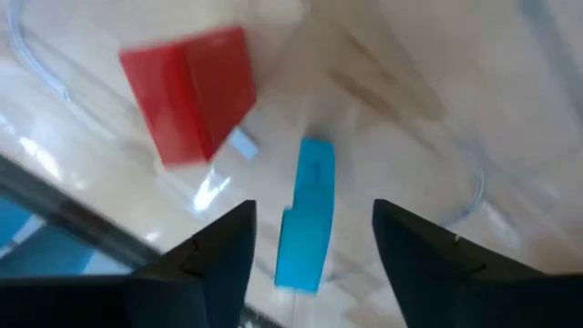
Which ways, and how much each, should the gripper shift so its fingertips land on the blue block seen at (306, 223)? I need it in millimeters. 5 mm left, 2 mm down and 4 mm back.
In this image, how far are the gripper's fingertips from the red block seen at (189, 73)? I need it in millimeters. Roughly 64 mm.
